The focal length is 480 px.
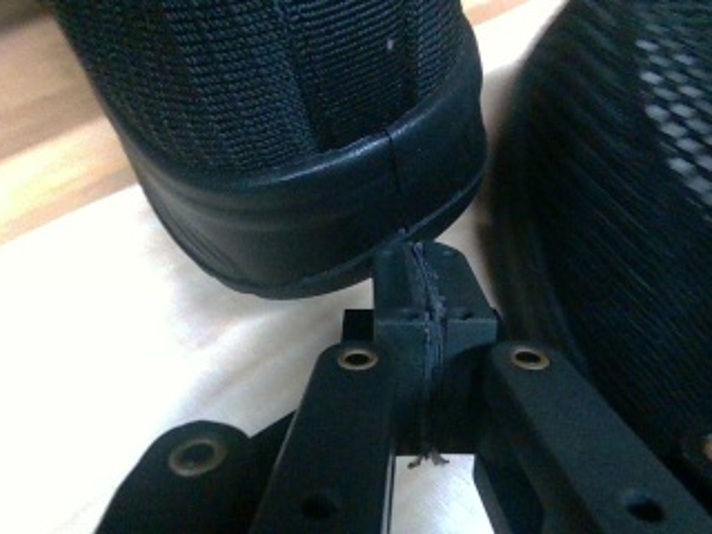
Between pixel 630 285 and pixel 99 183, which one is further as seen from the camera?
pixel 99 183

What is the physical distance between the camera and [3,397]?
0.130 meters

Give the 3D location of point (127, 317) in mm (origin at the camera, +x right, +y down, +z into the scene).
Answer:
(-63, 14, 136)

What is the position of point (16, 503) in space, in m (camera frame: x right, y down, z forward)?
(-0.083, 0.058, 0.120)

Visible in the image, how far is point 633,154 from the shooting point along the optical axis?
89mm

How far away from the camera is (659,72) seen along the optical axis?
0.296 feet

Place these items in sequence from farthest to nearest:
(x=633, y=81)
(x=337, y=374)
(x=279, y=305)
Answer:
(x=279, y=305) → (x=633, y=81) → (x=337, y=374)

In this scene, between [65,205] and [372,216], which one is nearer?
[372,216]

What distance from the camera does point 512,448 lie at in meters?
0.068

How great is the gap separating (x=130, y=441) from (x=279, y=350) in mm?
44

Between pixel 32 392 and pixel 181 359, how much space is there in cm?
4.0

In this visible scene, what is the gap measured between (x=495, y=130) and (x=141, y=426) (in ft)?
0.434

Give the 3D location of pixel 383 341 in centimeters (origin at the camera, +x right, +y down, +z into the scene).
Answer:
(0.5, 1.2, 7.9)

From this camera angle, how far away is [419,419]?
0.270 feet

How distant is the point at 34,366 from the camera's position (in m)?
0.132

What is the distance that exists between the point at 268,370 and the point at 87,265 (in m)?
0.063

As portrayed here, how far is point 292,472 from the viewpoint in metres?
0.053

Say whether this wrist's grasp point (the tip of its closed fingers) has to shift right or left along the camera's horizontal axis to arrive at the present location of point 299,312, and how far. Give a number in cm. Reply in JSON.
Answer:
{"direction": "left", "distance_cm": 2.8}

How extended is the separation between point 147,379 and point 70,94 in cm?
9.9

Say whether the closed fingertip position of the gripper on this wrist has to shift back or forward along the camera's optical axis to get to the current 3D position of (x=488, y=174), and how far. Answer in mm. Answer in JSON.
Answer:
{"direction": "forward", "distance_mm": 33}

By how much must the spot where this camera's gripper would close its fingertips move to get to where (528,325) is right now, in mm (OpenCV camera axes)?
(28, 6, 0)

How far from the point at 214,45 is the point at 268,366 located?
79mm

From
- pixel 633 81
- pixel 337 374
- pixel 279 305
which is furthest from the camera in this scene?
pixel 279 305

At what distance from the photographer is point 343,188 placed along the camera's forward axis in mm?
99

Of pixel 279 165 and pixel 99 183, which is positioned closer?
pixel 279 165

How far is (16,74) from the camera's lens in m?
0.163

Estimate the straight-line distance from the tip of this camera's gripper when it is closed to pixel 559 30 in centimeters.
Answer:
7.4
